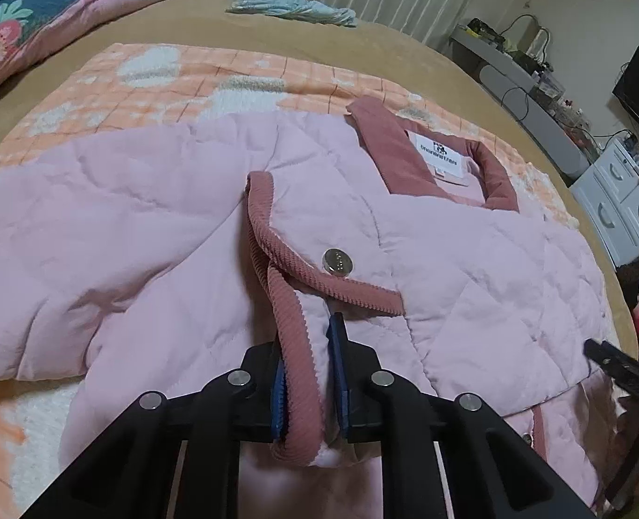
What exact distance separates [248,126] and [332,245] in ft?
0.477

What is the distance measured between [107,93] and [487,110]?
1.035 m

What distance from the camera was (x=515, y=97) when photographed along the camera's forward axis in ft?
4.854

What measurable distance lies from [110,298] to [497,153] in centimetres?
59.6

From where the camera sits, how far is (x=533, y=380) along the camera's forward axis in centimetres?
12.8

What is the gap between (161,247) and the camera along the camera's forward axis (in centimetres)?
12.4

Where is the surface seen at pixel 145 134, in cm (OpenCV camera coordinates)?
(-12.7, -9.2, 16.9)

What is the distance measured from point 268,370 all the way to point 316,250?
59 mm

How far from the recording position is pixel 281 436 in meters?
0.075

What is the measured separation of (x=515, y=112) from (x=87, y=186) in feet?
7.417

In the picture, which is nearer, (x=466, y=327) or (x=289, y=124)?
(x=466, y=327)

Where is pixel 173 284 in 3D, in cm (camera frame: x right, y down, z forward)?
(-6.7, 1.2, 12.0)

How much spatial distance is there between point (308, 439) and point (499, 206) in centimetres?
32.2

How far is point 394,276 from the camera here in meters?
0.131

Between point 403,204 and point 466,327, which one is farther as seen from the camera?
point 403,204

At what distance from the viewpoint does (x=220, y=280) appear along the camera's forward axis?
12.7 centimetres

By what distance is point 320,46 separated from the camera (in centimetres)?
51.5

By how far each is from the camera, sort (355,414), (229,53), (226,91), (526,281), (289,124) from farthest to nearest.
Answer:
(229,53) > (226,91) > (289,124) > (526,281) > (355,414)

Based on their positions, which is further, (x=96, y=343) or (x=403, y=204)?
(x=403, y=204)

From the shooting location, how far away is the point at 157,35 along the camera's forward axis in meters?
0.357

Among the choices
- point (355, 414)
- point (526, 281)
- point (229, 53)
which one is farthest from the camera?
point (229, 53)

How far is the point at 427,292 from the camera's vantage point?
0.430 feet

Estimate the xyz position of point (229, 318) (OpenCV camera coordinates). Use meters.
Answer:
(-0.039, 0.026, 0.119)
